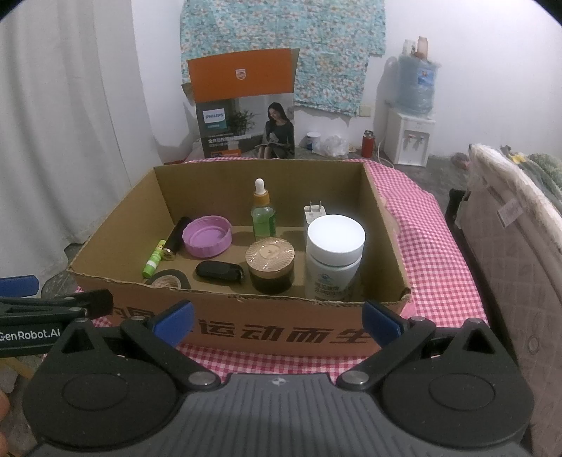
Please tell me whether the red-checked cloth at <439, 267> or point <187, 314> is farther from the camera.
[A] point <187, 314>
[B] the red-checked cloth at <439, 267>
[B] the red-checked cloth at <439, 267>
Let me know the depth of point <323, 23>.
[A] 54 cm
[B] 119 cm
[B] 119 cm
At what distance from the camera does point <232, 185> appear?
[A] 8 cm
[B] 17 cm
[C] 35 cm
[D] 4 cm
[C] 35 cm
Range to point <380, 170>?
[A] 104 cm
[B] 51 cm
[B] 51 cm
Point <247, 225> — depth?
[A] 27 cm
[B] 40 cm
[B] 40 cm
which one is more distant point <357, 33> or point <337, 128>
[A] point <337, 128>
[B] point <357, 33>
[A] point <337, 128>
